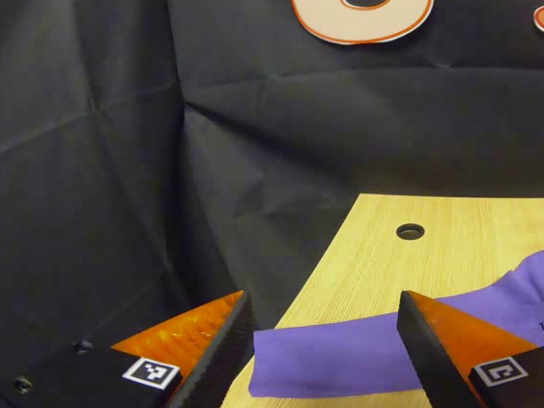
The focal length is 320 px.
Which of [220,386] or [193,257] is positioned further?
[193,257]

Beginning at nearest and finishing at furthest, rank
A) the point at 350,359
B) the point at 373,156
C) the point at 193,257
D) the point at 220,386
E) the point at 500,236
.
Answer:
the point at 220,386 < the point at 350,359 < the point at 500,236 < the point at 373,156 < the point at 193,257

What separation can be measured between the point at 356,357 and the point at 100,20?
0.832 m

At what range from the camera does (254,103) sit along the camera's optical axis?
704 mm

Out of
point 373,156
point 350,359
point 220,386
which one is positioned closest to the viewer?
point 220,386

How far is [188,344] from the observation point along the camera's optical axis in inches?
4.25

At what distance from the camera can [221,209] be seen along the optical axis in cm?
86.9

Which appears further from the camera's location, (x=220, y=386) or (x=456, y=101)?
(x=456, y=101)

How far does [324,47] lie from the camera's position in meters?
0.541

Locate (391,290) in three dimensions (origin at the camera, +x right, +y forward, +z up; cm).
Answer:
(17.7, 43.5, -15.7)

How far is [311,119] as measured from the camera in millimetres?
665

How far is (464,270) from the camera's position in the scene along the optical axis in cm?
42.1

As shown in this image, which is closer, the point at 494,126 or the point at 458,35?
the point at 458,35

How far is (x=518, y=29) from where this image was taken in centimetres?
32.1

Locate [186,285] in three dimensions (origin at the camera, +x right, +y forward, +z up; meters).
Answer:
(-0.253, 0.848, -0.271)

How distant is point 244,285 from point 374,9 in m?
0.933

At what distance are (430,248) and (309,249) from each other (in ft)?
1.375

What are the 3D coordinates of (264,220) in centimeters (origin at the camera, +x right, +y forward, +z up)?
(-2.3, 86.7, -5.4)

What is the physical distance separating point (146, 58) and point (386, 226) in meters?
0.698

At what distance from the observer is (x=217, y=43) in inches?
25.24

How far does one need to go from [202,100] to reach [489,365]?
2.713 ft

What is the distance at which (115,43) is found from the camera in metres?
0.542

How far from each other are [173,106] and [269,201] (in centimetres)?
38.6
